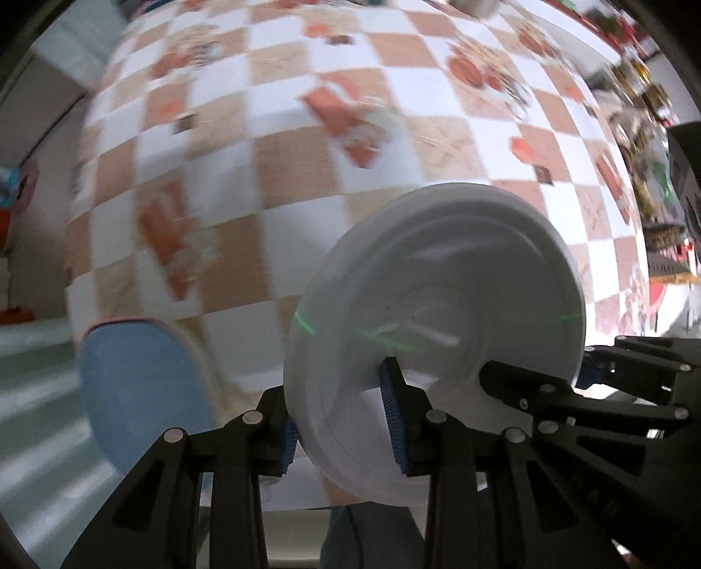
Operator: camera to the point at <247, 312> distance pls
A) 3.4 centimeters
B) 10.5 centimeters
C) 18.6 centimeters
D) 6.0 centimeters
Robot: C) 18.6 centimeters
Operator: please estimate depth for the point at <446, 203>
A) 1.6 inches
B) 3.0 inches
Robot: B) 3.0 inches
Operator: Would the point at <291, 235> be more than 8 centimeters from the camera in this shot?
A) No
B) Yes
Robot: B) Yes
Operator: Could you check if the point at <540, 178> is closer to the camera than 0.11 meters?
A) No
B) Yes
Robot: A) No
